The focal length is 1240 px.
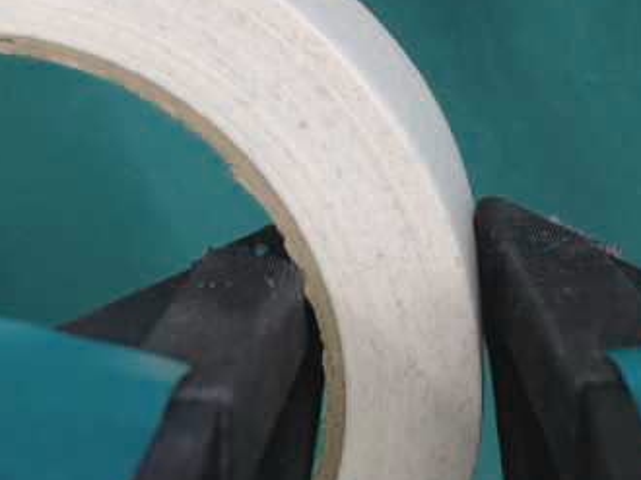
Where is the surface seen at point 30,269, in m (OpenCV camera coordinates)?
(-0.076, 0.008, 0.326)

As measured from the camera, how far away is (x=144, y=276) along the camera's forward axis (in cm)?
31.8

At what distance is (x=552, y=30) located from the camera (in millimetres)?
288

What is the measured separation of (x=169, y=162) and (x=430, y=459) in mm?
192

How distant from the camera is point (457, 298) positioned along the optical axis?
12.6 centimetres

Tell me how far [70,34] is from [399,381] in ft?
0.159

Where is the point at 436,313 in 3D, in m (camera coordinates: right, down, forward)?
(0.012, 0.008, 0.127)

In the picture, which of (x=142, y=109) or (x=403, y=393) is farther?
(x=142, y=109)

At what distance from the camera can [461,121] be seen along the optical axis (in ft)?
0.970

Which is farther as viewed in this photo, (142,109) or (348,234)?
(142,109)

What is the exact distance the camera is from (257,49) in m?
0.118

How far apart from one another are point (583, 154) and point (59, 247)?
13.6 cm

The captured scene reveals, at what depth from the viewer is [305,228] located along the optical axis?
12.4cm

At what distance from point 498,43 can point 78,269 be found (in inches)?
4.80

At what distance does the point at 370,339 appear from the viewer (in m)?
0.128

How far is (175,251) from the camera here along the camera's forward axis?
31.5cm

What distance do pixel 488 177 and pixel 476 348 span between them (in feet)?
0.561

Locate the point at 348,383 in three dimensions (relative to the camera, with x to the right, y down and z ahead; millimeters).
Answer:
(3, 15, 130)

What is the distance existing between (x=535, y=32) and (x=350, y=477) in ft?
0.583

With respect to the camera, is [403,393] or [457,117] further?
[457,117]

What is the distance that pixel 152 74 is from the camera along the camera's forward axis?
0.119 m
